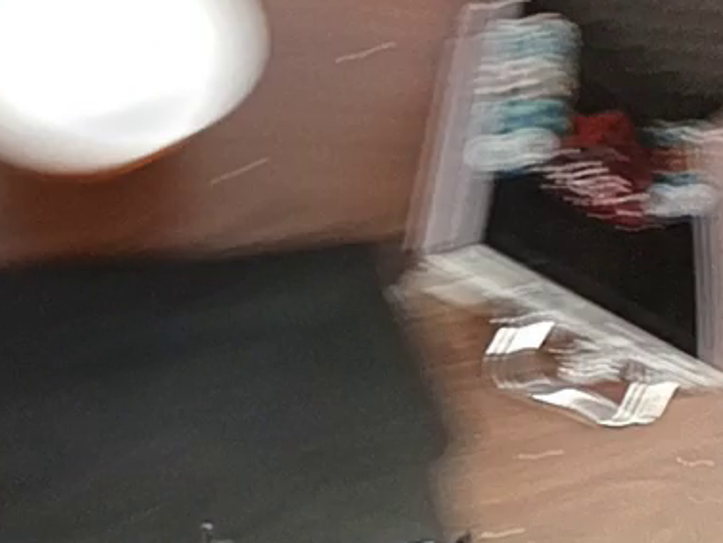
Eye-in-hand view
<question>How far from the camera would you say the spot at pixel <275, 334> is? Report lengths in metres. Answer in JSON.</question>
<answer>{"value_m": 0.267}</answer>
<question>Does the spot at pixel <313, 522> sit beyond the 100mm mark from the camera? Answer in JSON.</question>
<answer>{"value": true}</answer>
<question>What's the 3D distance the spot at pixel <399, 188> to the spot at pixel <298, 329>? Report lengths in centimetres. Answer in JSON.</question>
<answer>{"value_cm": 10.5}</answer>
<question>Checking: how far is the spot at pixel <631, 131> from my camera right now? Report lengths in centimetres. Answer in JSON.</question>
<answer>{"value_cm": 42.1}</answer>
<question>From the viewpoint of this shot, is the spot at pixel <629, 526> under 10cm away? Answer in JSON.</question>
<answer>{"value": false}</answer>
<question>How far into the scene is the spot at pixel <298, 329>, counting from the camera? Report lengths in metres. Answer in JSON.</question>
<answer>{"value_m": 0.272}</answer>
